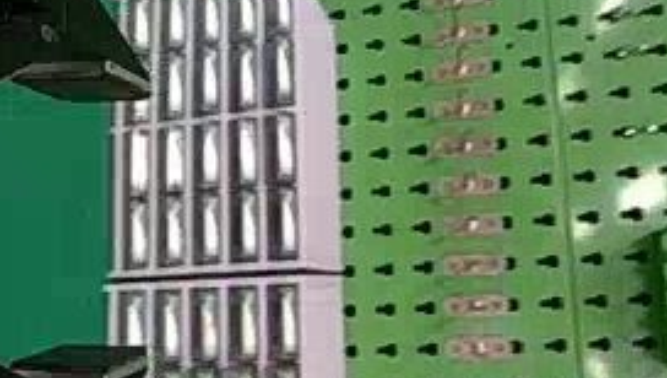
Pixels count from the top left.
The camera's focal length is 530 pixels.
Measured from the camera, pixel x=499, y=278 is 61.7 cm away.
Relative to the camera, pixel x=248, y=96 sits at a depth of 57.6 cm.
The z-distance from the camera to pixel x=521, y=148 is 63.9 cm.
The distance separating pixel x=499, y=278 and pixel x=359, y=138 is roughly 25.1 cm.
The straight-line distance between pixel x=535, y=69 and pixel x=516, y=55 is 3.2 cm.
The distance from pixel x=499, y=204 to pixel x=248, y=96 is 31.8 cm.
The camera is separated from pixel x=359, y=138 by 69.7 cm.
